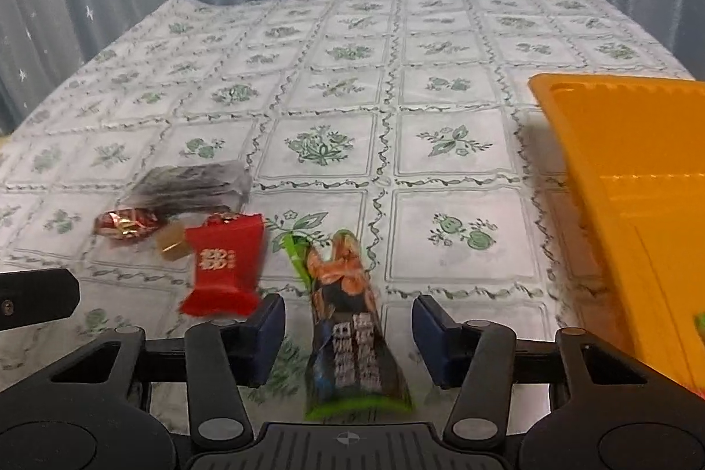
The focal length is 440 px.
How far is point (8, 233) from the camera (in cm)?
30.1
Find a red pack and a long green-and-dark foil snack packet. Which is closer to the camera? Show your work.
Red pack: pixel (227, 243), depth ≈ 23.3 cm
Long green-and-dark foil snack packet: pixel (353, 373), depth ≈ 17.0 cm
Comparison: 17.0 < 23.3
Closer: long green-and-dark foil snack packet
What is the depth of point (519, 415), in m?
0.151
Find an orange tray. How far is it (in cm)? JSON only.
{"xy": [691, 179], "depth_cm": 24.2}
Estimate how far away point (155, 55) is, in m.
0.547
